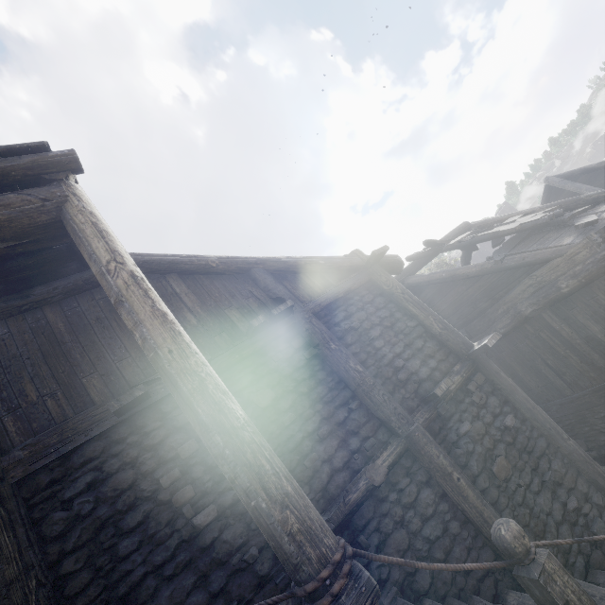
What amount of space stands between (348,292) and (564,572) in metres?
5.01

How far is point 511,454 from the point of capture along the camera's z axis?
5.40 meters

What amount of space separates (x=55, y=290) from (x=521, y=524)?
8493mm

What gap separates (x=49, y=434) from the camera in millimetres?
4062

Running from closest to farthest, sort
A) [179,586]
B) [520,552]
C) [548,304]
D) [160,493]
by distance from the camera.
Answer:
[520,552], [179,586], [160,493], [548,304]

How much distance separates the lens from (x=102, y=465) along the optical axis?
13.3 feet

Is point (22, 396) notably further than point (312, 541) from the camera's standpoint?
Yes

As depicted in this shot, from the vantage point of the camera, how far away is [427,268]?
30.3 metres

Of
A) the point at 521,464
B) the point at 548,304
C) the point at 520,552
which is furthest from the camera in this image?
the point at 548,304

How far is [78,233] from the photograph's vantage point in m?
3.45

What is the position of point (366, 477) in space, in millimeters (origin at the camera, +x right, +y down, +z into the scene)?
(970, 2665, 4598)

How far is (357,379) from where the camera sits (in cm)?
541

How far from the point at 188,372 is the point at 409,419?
13.2ft

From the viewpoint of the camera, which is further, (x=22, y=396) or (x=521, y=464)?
(x=521, y=464)

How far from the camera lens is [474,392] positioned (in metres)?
5.87

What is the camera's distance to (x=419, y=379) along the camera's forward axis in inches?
231

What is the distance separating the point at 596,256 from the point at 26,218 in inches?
393

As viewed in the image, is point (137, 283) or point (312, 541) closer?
point (312, 541)

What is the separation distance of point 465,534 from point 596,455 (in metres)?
6.27

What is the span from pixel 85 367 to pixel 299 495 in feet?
13.3

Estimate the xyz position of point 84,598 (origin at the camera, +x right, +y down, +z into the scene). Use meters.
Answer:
(-2.41, 3.27, 3.34)

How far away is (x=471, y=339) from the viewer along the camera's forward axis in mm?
9906

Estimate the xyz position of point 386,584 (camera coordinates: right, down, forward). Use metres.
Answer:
(1.10, 3.72, 3.99)
